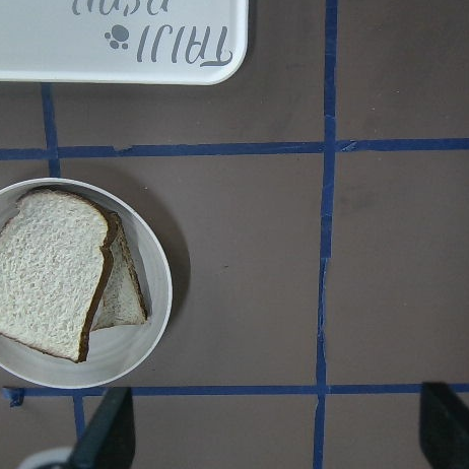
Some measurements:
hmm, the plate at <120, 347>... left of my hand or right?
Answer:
left
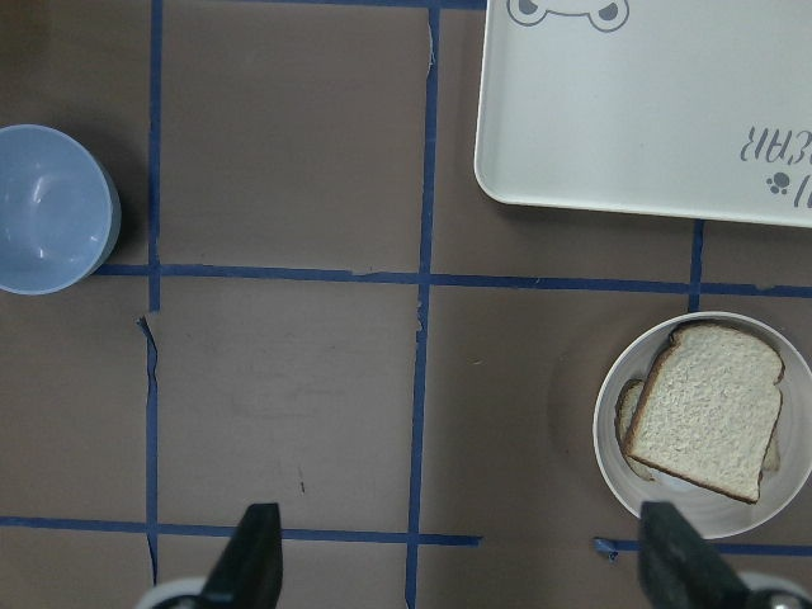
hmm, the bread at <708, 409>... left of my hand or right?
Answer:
right
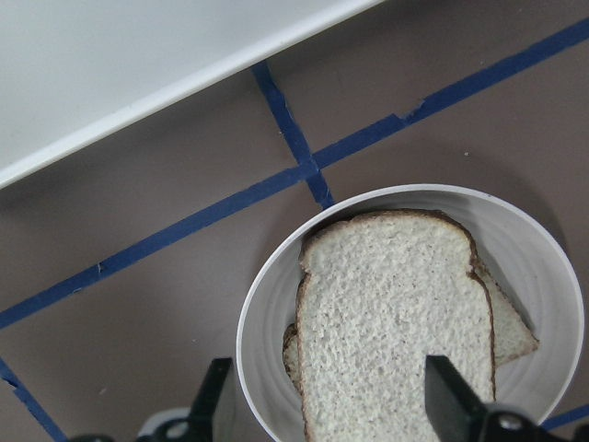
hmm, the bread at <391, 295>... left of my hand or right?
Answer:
right
